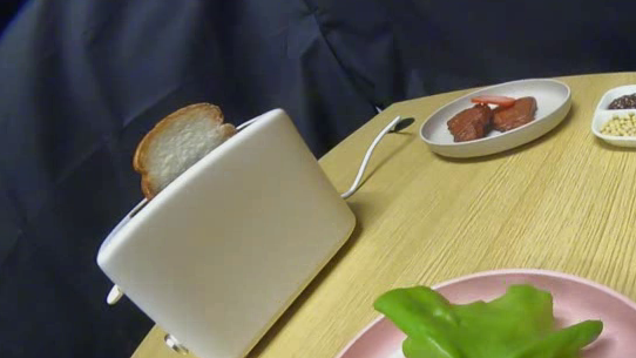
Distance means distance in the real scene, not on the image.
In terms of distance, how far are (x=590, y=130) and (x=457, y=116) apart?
200 mm

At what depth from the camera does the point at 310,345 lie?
11.29 inches

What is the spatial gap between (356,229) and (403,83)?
0.78m

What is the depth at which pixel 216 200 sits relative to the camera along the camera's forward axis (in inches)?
12.22

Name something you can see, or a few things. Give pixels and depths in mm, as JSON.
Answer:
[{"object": "cream toaster", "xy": [235, 243], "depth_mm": 318}, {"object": "leafy greens", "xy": [493, 348], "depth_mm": 125}]

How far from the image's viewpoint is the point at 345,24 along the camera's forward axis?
103.1 cm

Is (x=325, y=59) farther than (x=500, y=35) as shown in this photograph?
Yes

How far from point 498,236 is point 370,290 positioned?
0.381 ft

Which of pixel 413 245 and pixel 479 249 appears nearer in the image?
pixel 479 249

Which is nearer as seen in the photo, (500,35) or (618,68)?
(618,68)

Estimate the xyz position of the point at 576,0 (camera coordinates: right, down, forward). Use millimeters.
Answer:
(385, -391, 504)

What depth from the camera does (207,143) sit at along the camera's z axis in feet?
1.09

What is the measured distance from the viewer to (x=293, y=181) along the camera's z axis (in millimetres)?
349

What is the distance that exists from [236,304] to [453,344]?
0.23 m

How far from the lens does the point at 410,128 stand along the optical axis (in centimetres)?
62.8

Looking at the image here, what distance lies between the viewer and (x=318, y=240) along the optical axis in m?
0.36

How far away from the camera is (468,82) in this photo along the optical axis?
856mm

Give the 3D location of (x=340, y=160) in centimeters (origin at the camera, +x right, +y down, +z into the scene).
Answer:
(3.9, -3.7, 68.0)
